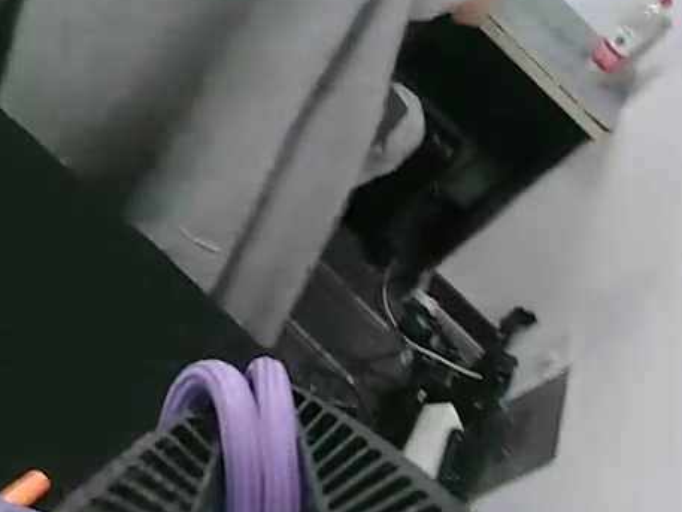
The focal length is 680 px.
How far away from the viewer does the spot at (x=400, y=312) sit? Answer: Maybe 1727 millimeters.
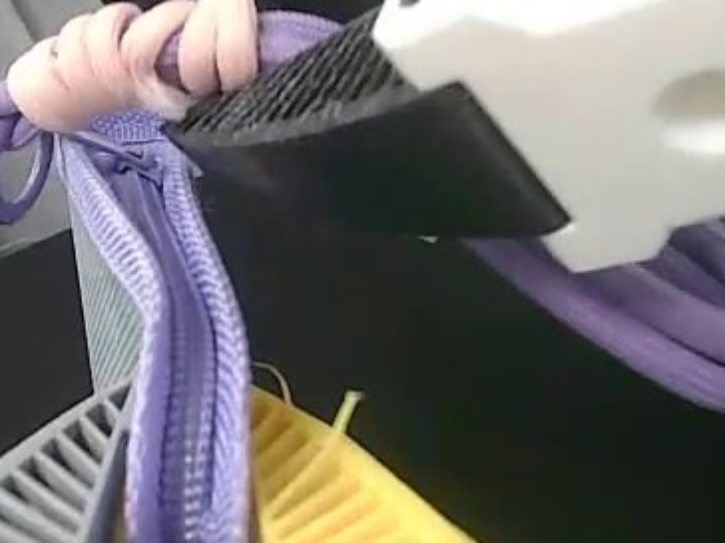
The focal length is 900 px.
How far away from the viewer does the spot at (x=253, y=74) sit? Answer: Maybe 148 millimeters.
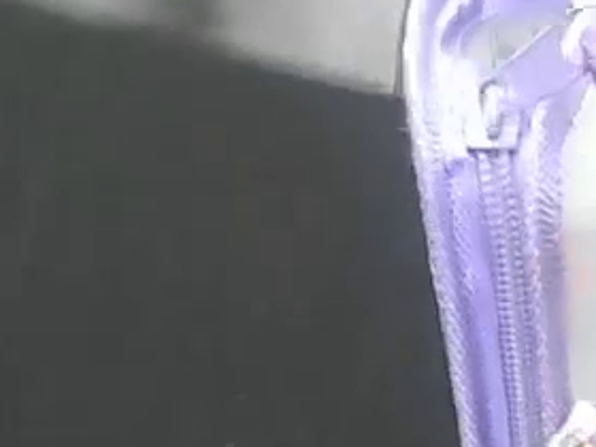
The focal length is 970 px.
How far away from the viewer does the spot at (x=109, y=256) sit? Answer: Maybe 392 millimeters.
